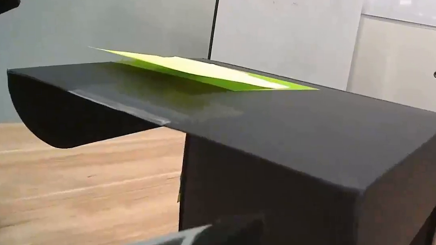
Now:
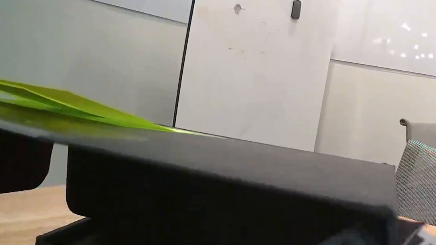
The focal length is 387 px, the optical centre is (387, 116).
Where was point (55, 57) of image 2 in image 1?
[88, 5]
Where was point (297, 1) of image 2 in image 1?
out of view
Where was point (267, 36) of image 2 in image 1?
out of view
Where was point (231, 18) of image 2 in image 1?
out of view
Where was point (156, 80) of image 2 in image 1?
[189, 29]
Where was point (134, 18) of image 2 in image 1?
out of view
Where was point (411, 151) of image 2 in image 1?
out of view
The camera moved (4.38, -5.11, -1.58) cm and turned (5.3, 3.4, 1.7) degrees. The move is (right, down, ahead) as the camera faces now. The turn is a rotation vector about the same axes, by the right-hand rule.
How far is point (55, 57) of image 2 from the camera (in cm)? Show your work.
In image 1: (88, 5)
Lens distortion: too large to triangulate
Depth ≈ 158.4 cm
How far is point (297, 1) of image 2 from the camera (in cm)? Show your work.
In image 1: out of view, so can't triangulate
Depth ≈ 252.7 cm
